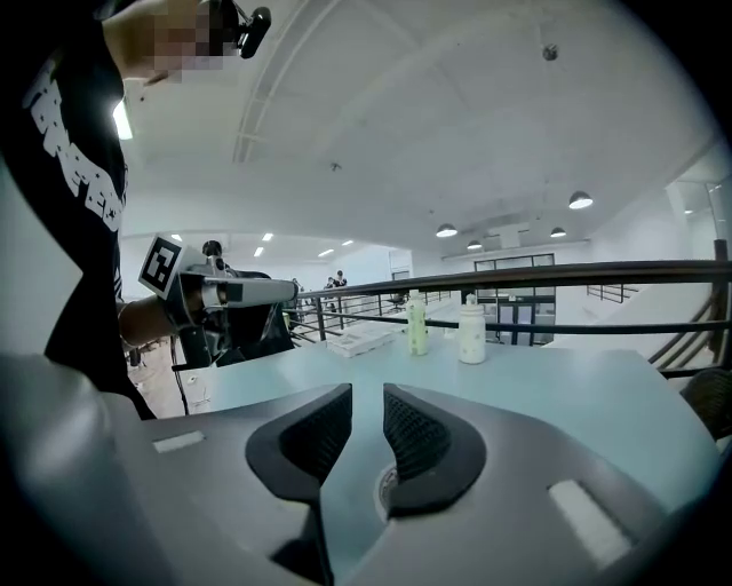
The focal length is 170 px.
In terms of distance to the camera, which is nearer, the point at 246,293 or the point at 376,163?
the point at 246,293

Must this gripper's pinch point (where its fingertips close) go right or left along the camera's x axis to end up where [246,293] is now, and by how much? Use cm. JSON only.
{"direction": "left", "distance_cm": 12.2}

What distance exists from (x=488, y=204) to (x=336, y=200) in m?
4.390

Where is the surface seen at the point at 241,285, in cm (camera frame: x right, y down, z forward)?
(-13.3, -1.3, 16.5)

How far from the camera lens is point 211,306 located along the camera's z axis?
15.6 cm

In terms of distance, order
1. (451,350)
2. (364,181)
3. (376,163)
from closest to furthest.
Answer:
(451,350) < (376,163) < (364,181)

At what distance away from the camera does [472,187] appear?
11.787 ft

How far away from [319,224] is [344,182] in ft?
3.632

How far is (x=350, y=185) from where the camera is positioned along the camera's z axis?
137.87 inches

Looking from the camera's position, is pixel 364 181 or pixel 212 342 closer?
pixel 212 342

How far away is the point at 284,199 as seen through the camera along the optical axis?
291.1 centimetres

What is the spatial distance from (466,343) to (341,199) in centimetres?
394.8

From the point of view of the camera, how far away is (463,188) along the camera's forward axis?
3.678 metres

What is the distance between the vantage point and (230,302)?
160 mm

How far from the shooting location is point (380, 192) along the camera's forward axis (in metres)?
3.863

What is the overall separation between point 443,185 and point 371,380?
15.724 ft

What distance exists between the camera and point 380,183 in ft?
11.677

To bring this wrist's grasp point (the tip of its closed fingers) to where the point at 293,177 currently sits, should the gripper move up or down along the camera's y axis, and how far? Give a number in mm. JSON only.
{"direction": "up", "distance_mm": 2340}

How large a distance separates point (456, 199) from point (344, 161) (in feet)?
10.725

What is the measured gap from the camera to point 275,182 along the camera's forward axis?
105.28 inches

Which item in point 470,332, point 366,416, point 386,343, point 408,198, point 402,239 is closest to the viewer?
point 366,416

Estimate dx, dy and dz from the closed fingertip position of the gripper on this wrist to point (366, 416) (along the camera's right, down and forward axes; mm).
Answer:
(11, 184, 199)

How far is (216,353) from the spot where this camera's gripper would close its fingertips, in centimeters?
18.6

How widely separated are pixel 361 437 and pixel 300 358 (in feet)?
1.504

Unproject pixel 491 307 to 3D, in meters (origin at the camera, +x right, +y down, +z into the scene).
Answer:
(5.906, 0.477, 7.018)

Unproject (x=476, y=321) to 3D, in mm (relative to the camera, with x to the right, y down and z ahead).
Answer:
(308, 66, 426)

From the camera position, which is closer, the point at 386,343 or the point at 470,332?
the point at 470,332
